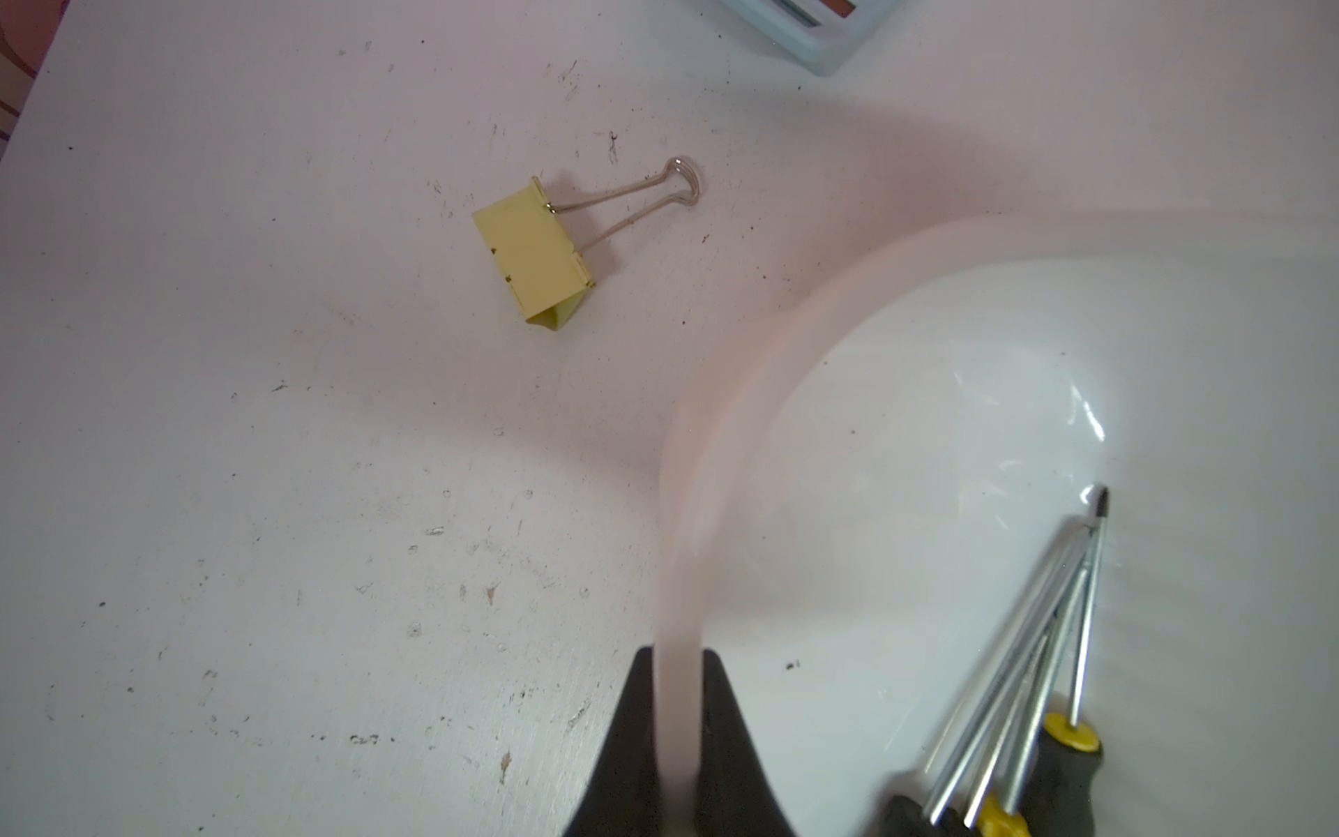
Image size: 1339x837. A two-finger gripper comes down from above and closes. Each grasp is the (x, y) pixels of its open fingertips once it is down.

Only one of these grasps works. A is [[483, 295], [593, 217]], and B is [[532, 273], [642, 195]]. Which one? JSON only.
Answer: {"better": "A", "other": "finger_hits_object"}

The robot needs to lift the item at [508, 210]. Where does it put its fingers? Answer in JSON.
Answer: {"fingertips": [[492, 299], [596, 237]]}

